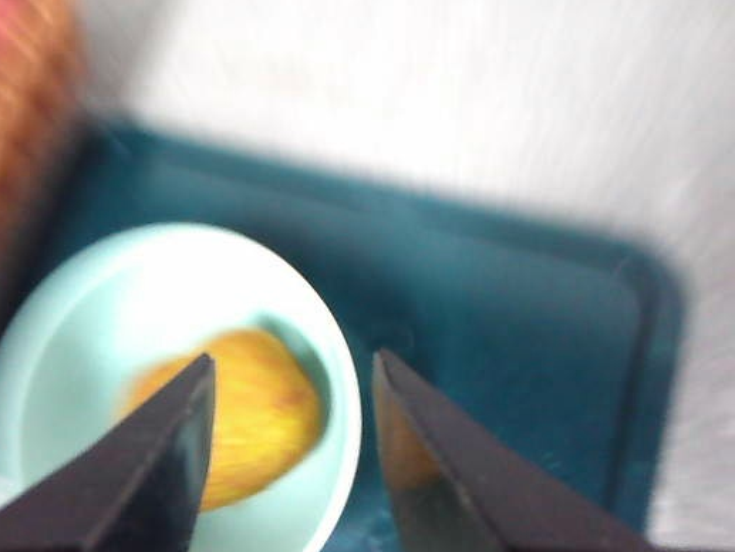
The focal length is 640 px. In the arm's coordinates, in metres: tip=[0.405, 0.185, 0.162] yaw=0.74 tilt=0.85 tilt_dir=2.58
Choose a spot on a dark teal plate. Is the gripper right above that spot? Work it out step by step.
Dark teal plate: at (543, 325)
Where the gripper would land: (370, 430)
Gap right in the image ~ 0.058 m
Gap up in the image ~ 0.040 m
Image right, in the arm's axes = (cos(yaw), sin(yaw)) = (cos(0.74), sin(0.74)) = (0.738, 0.674)
Image up, in the arm's axes = (-sin(yaw), cos(yaw)) = (-0.674, 0.738)
Move = gap right * image right + gap up * image up = 0.058 * (0.738, 0.674) + 0.040 * (-0.674, 0.738) = (0.016, 0.069) m
Goal = tip + move = (0.405, 0.185) + (0.016, 0.069) = (0.421, 0.254) m
Distance to move = sqrt(0.016**2 + 0.069**2) = 0.071 m
Lined up (within 0.02 m)? 0.071 >= 0.02, so no
